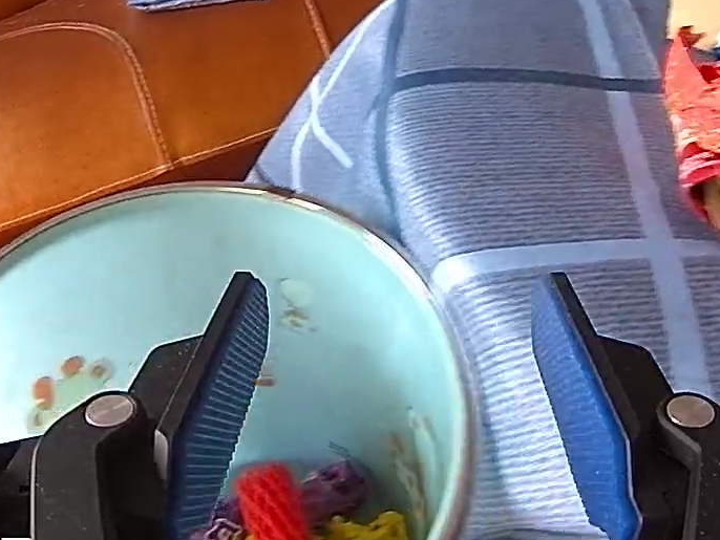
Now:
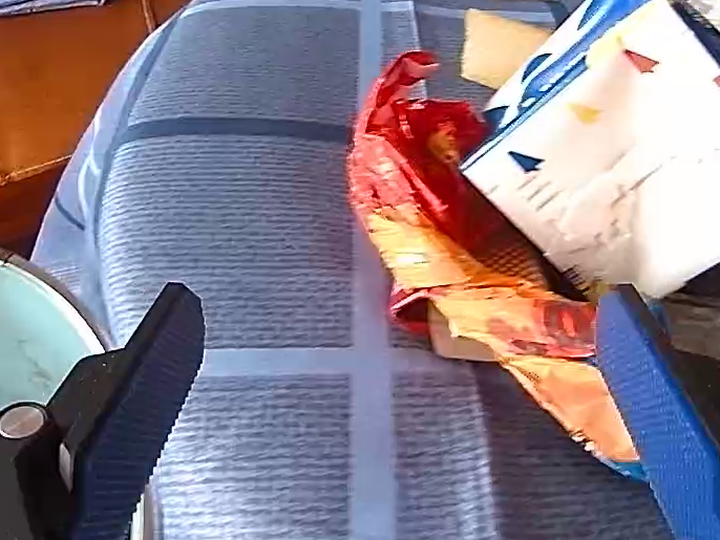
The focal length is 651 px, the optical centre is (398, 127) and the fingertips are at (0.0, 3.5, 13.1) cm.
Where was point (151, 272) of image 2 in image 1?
[458, 190]
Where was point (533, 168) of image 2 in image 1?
out of view
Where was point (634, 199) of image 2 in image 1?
out of view
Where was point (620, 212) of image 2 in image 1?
out of view
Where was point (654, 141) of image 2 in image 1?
out of view
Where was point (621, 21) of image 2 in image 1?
out of view
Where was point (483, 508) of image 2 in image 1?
out of view
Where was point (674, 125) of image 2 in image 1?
out of view
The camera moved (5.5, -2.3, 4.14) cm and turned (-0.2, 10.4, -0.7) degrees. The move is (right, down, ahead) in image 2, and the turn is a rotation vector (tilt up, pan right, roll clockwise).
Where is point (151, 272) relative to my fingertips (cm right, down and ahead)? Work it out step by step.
Match in image 1: (458, 190)
Lens distortion: too large to triangulate
Depth by eye ≈ 18.6 cm
Right of the camera ≈ -7.6 cm
Down from the camera ≈ 4.4 cm
Offset = (right, down, depth) − fingertips = (-7.6, 4.4, 18.6) − (0.0, 3.5, 13.1) = (-7.6, 0.9, 5.5) cm
Between the fingers? no
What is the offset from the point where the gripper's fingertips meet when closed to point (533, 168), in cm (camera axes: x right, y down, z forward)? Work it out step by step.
Match in image 1: out of view, so can't triangulate
Depth by eye ≈ 15.5 cm
Right of the camera = (x − centre x) × depth ÷ focal length = (533 − 398) × 15.5 ÷ 651 = 3.2 cm
Down from the camera = (y − centre y) × depth ÷ focal length = (168 − 127) × 15.5 ÷ 651 = 1.0 cm
Offset = (right, down, depth) − fingertips = (3.2, 1.0, 15.5) − (0.0, 3.5, 13.1) = (3.2, -2.5, 2.4) cm
Between the fingers? no
